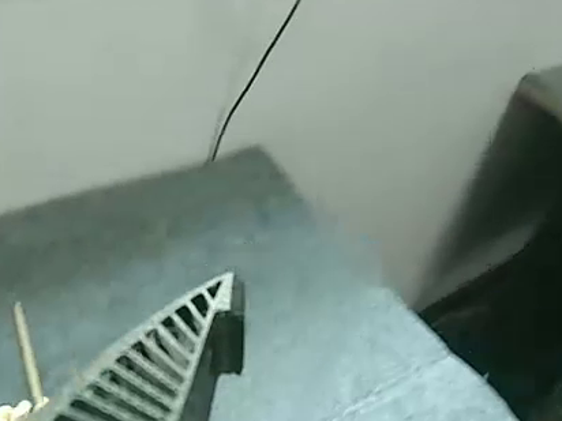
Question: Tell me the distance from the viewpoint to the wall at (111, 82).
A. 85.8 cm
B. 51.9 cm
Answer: B

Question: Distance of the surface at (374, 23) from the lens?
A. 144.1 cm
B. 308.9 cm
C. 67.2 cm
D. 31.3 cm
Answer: C

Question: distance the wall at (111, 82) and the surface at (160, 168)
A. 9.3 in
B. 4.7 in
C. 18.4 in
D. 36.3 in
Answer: B

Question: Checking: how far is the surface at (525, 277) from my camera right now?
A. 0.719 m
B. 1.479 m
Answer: B

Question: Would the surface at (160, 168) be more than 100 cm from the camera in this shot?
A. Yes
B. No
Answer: B

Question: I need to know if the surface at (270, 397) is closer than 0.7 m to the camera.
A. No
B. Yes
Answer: B

